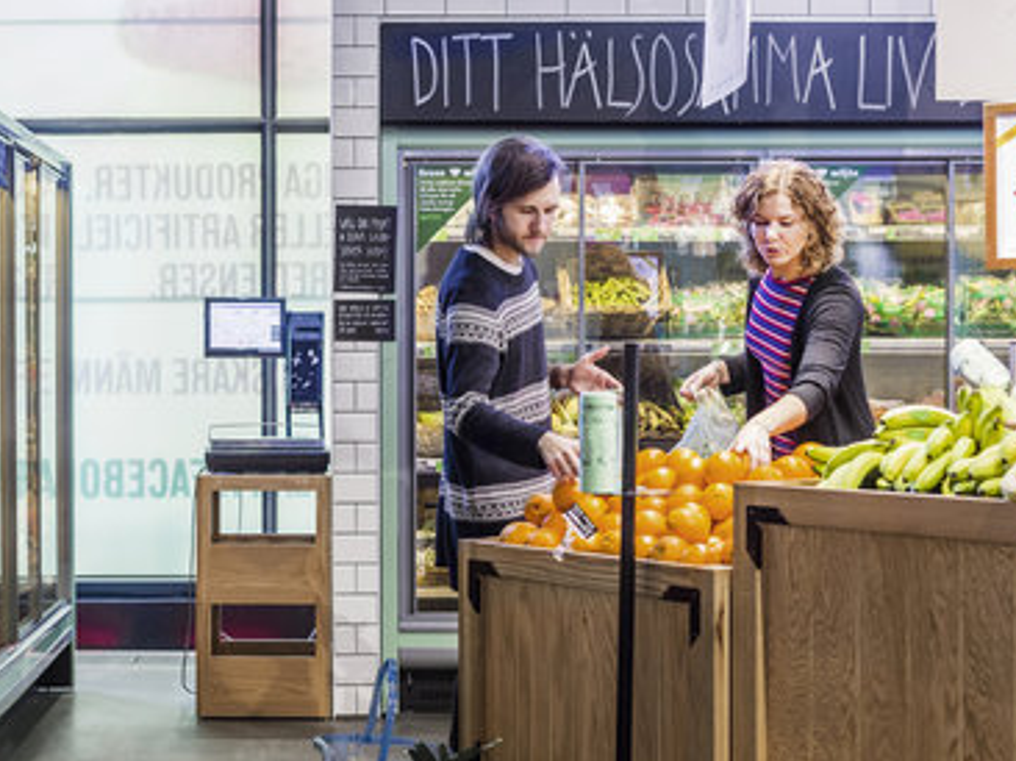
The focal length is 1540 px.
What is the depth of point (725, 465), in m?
4.121
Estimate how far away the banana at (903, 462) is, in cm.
341.4
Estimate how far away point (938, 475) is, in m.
3.291
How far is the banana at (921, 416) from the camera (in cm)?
372.5
